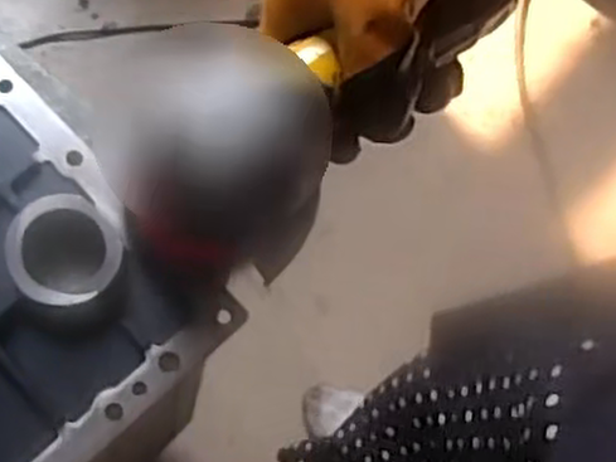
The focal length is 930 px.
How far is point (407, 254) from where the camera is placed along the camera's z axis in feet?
4.25

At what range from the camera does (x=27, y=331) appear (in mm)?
443

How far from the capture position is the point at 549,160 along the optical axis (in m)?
1.47

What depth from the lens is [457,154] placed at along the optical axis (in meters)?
1.42

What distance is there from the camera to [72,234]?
489 mm

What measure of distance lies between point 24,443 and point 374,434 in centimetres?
49.8

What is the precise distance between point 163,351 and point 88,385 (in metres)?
0.04

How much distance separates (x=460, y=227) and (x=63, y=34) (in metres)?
0.64

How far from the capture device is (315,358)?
3.981ft

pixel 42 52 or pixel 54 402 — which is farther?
pixel 42 52

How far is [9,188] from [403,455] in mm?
489

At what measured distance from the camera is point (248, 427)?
3.912 ft

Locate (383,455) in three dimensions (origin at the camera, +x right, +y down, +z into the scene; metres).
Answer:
(0.068, 0.206, 0.858)

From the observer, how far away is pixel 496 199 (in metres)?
1.37

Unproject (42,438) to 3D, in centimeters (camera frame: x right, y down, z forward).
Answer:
(-12.7, 10.0, 42.8)

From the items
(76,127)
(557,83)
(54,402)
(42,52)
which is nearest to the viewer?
(54,402)

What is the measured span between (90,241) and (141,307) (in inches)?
2.19

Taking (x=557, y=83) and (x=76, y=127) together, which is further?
(x=557, y=83)

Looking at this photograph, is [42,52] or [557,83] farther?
[557,83]

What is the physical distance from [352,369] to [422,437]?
16.72 inches

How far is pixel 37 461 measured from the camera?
16.73 inches

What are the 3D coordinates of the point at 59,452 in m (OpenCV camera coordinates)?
(-0.118, 0.106, 0.427)

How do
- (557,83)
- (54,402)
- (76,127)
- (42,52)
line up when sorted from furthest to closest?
(557,83) → (42,52) → (76,127) → (54,402)
